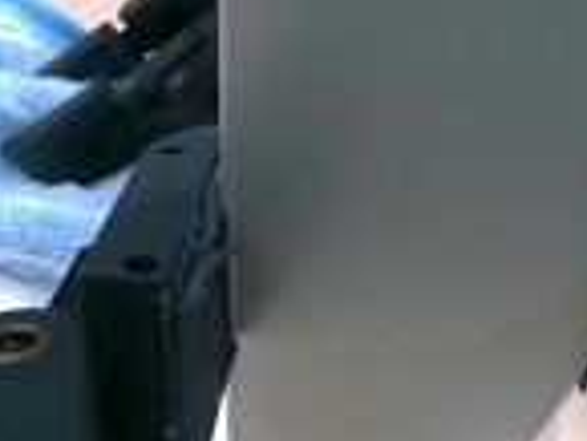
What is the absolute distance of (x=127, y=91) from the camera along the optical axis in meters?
0.23

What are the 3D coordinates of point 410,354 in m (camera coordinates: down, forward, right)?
(0.014, 0.096, 0.013)

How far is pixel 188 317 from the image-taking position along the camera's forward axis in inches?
3.14

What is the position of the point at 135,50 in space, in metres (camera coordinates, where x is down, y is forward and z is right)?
(-0.053, 0.270, -0.048)

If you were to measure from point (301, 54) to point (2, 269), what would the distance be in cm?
20.4

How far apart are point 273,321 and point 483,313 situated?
2.3 centimetres

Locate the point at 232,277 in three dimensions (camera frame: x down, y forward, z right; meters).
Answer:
(0.006, 0.093, -0.006)

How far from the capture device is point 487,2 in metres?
0.06

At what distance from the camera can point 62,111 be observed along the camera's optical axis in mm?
244

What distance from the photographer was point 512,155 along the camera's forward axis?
71 mm

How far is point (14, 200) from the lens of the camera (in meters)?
0.24

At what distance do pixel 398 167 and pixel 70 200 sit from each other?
185 mm

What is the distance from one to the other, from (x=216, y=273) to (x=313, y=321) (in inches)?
0.50

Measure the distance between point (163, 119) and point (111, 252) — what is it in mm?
155

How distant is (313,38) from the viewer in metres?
0.07

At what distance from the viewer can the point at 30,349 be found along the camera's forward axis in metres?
0.07

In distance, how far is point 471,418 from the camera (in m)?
0.11
